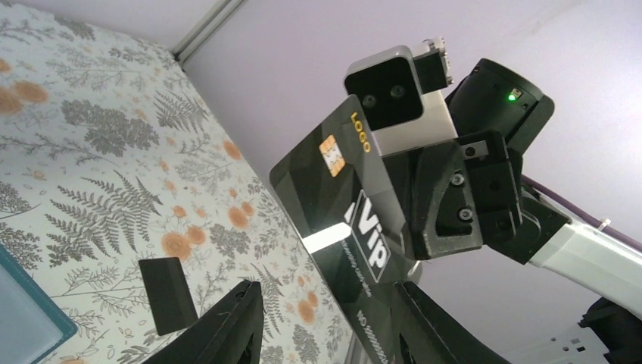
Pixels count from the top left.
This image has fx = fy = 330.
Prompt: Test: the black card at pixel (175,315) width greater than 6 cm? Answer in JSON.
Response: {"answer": false}

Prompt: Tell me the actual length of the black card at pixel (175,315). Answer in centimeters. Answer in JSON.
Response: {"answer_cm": 8.2}

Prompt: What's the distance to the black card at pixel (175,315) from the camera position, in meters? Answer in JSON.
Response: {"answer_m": 0.356}

